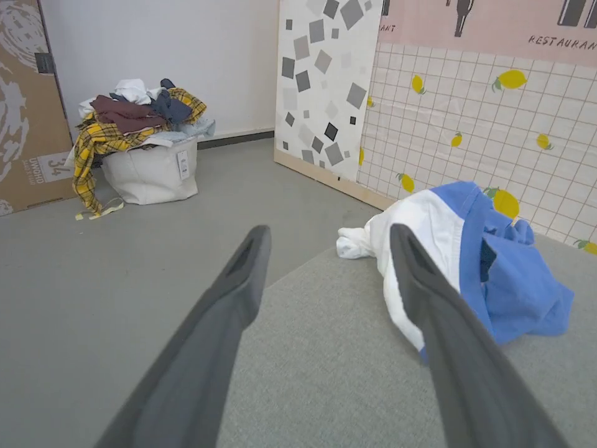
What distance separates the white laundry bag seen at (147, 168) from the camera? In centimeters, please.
119.2
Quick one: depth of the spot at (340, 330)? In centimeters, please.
29.9
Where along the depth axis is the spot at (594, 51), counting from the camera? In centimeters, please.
65.4
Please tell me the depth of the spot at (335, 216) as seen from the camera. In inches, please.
49.1
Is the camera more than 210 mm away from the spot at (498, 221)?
Yes.
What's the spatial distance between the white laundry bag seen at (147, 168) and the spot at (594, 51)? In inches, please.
55.9
